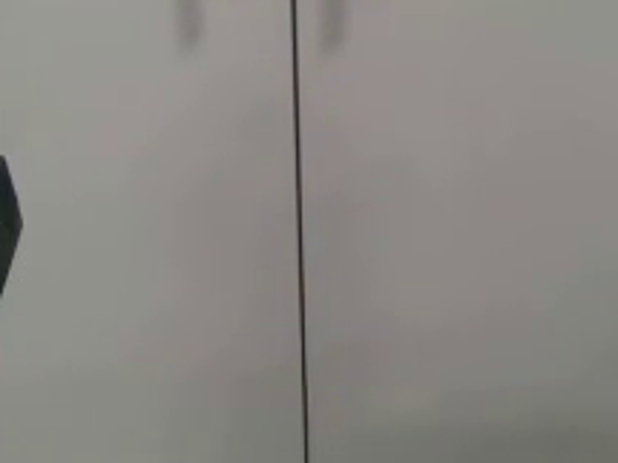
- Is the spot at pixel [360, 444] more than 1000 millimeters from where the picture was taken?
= No.
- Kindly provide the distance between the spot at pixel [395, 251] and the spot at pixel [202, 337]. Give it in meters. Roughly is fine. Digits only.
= 0.16
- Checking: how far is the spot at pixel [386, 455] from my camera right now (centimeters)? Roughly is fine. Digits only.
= 74
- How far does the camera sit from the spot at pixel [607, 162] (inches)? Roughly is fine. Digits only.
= 23
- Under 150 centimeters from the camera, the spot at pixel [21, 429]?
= Yes.
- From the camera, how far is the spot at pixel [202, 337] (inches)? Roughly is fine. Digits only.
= 26
